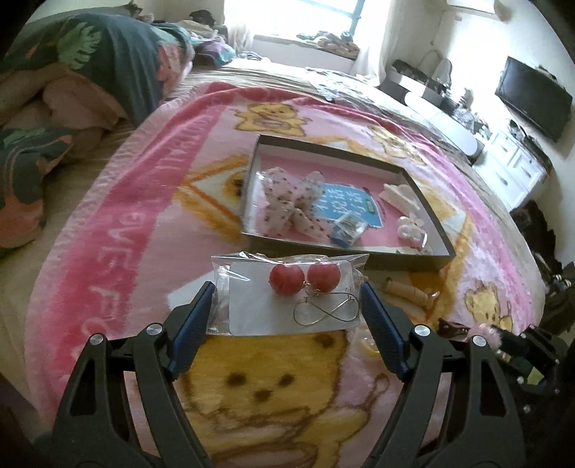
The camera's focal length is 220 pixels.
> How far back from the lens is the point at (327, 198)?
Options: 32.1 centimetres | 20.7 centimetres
32.1 centimetres
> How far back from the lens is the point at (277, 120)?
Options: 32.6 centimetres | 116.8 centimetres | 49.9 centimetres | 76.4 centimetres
49.9 centimetres
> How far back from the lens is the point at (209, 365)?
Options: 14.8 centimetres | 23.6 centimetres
14.8 centimetres
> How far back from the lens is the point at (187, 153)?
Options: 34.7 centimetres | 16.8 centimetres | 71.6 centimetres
34.7 centimetres
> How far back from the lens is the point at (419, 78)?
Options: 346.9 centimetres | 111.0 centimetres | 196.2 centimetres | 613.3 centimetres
196.2 centimetres
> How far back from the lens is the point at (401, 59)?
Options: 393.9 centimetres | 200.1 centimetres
200.1 centimetres
